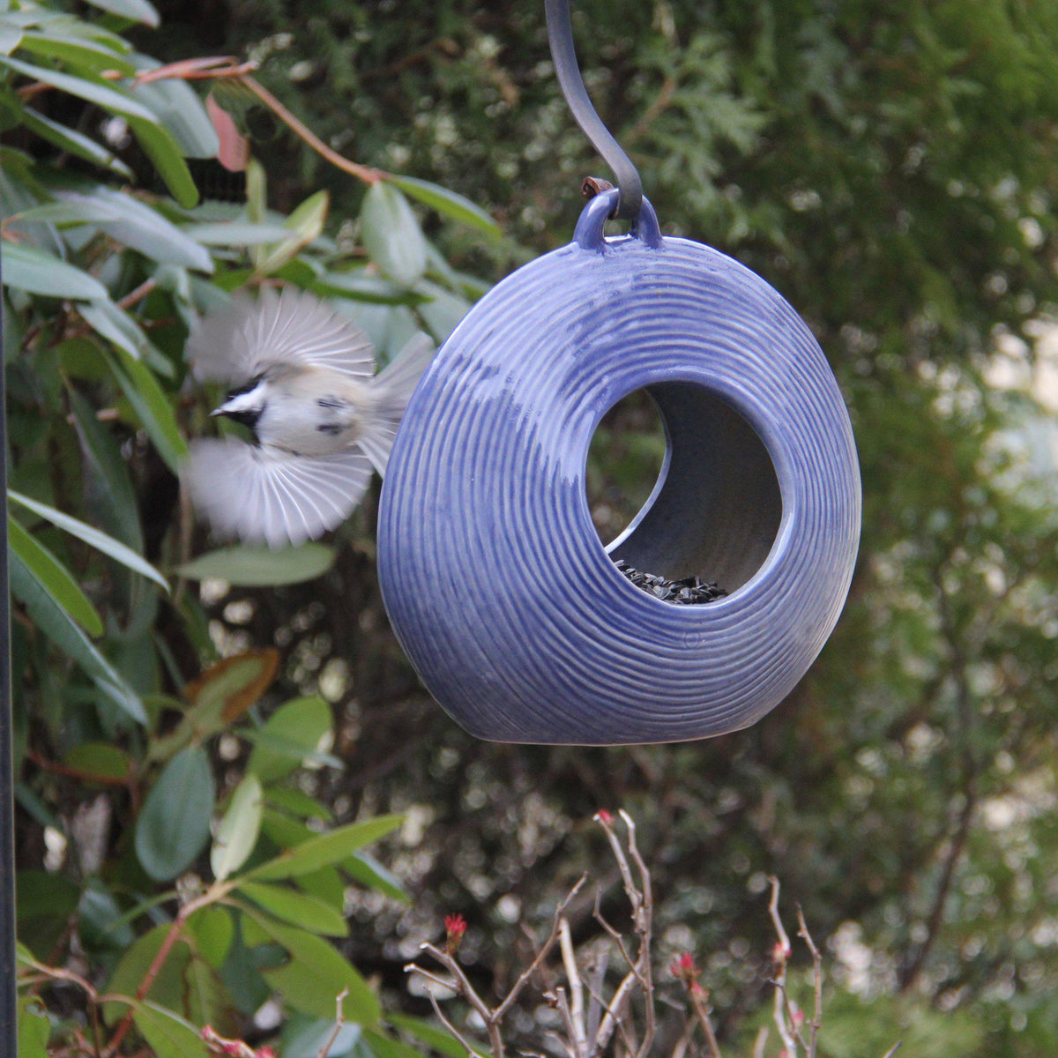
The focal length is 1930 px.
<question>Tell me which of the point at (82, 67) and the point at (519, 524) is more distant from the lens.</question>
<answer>the point at (82, 67)</answer>
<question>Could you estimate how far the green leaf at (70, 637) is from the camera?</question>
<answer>about 85.5 cm</answer>
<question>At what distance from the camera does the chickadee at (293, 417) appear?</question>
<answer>about 80.2 cm</answer>
